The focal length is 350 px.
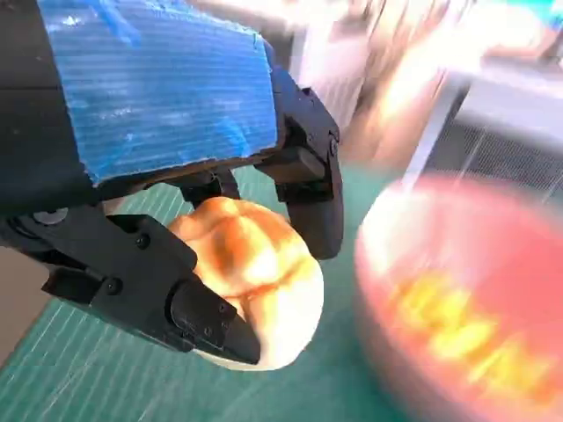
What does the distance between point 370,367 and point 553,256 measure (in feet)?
0.53

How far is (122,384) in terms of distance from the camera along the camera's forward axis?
212mm

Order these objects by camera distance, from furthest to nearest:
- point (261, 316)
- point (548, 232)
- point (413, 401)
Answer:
point (548, 232) > point (413, 401) > point (261, 316)

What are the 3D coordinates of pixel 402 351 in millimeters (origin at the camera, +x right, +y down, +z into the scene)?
(62, 70, 173)

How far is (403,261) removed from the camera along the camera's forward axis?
0.28m

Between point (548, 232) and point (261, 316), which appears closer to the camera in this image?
point (261, 316)

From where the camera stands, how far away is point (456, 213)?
11.19 inches

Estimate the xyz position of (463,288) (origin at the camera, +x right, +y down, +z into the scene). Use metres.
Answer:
(0.153, 0.064, 0.288)

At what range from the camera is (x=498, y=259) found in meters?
0.28

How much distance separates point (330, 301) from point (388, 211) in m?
0.09

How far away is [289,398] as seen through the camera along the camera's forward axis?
8.68 inches

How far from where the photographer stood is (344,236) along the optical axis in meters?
0.35

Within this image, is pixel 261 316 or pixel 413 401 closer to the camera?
pixel 261 316

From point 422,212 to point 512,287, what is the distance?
0.09m

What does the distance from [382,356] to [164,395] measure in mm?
134

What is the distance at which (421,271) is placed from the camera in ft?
0.93

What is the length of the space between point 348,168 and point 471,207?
0.19 m

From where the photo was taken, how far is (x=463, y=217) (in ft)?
0.93

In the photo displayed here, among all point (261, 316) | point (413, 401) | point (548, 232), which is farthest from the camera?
point (548, 232)

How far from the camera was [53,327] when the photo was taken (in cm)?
23.3

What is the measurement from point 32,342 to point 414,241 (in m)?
0.29

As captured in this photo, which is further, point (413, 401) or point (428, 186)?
point (428, 186)

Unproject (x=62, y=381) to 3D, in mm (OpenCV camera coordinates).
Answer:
(-133, 103, 208)
